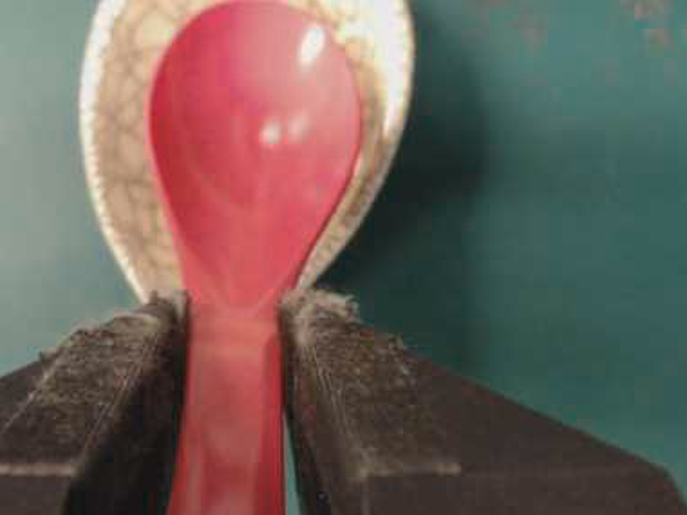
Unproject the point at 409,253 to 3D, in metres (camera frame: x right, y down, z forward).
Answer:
(0.013, -0.001, 0.241)

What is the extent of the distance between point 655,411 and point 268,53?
102 millimetres

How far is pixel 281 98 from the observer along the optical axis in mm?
197

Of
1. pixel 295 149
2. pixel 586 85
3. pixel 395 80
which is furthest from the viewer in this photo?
pixel 586 85

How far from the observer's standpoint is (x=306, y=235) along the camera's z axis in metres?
0.183

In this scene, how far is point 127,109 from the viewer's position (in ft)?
0.760

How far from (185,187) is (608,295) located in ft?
0.311

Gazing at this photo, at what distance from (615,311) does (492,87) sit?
0.053 metres

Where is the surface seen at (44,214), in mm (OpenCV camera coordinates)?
(-64, -9, 247)

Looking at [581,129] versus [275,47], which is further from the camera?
[581,129]

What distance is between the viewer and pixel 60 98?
0.253 meters

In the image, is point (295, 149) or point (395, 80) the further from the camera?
point (395, 80)

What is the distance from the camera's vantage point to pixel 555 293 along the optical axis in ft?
0.779

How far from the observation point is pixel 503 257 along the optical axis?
240 mm

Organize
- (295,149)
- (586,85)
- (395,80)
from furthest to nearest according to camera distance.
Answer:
(586,85)
(395,80)
(295,149)

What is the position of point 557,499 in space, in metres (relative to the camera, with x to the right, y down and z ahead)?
(0.016, 0.018, 0.087)

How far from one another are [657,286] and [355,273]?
5.9 centimetres

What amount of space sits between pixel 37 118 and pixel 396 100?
83mm

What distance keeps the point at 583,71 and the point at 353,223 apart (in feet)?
0.212

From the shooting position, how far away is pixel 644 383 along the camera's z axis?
0.762ft

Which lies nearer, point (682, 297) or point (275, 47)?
point (275, 47)

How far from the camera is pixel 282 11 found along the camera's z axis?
0.668 feet

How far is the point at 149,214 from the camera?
0.229 metres
